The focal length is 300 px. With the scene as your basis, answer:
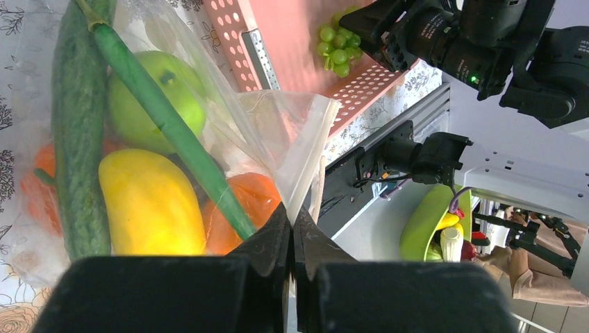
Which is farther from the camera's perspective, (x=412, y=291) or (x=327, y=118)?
(x=327, y=118)

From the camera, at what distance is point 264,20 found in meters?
0.356

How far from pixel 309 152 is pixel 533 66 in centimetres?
28.4

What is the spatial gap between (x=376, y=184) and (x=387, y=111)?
0.489 feet

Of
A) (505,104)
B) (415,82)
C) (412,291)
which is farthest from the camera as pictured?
(415,82)

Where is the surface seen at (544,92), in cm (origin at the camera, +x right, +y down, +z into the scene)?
(23.2, -7.2, 27.5)

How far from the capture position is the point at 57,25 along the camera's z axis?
0.759 feet

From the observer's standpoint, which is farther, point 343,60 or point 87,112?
point 343,60

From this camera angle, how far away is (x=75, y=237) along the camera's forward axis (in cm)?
20.1

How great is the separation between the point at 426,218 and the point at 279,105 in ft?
2.132

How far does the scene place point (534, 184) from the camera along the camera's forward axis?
429mm

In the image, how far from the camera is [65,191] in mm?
203

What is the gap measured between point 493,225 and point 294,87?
1307 mm

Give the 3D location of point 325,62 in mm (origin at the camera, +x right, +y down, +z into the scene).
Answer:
(43, -156, 433)

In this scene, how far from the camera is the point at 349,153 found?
54.3 cm

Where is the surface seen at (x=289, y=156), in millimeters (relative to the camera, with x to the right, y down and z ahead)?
(-3, -6, 143)

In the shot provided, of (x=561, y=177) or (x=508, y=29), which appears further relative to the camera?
(x=561, y=177)

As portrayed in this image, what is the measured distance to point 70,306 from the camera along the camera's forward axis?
0.031 meters

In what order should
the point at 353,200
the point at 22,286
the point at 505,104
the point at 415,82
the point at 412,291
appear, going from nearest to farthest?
the point at 412,291 → the point at 22,286 → the point at 505,104 → the point at 353,200 → the point at 415,82

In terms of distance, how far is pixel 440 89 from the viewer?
0.734 meters

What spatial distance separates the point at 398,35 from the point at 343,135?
19.1 centimetres

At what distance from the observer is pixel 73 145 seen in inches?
8.05

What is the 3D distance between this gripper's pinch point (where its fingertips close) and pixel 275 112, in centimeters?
5.4

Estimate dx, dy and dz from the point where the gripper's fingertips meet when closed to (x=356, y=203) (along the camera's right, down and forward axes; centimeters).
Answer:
(11.8, 4.6, 42.2)

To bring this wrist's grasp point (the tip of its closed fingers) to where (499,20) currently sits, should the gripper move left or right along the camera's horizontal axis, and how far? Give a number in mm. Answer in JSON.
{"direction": "right", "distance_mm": 182}

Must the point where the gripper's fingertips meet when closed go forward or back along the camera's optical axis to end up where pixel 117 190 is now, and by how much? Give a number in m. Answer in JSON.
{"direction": "forward", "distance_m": 0.048}

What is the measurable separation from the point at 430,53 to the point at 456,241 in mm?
521
